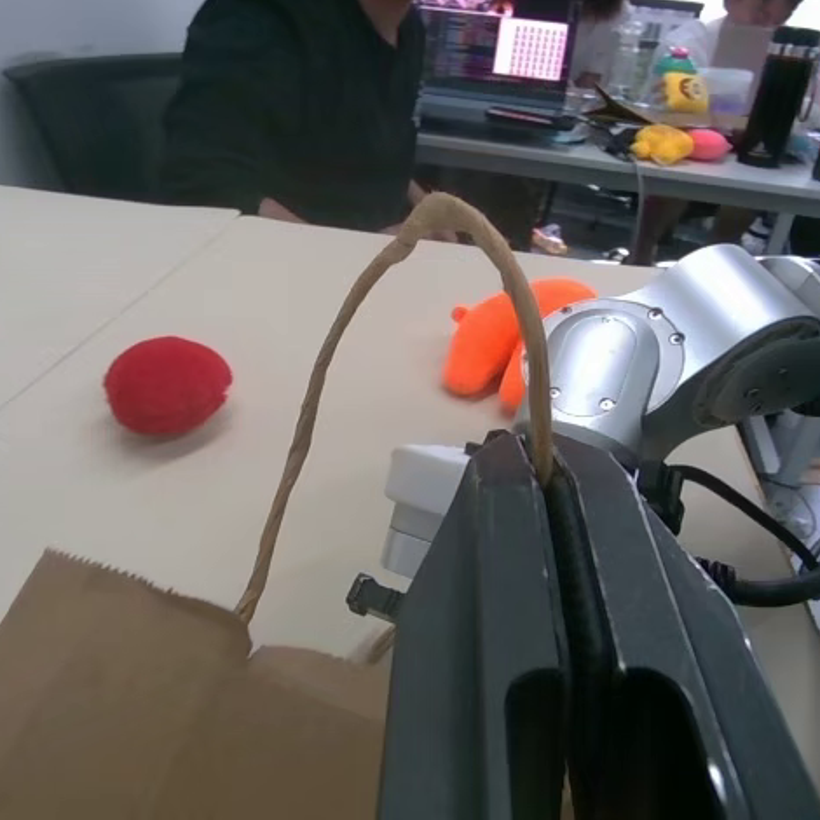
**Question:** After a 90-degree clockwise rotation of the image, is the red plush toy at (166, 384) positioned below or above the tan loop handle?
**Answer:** Above

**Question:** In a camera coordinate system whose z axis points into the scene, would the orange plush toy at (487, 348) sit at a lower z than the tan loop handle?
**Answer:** No

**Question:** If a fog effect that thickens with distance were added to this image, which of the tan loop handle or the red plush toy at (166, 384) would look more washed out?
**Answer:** The red plush toy

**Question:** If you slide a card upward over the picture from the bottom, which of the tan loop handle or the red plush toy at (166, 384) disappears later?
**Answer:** The tan loop handle

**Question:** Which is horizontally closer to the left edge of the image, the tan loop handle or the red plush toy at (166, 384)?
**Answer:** The red plush toy

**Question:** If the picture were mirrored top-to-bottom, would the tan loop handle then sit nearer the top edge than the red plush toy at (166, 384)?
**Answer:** No

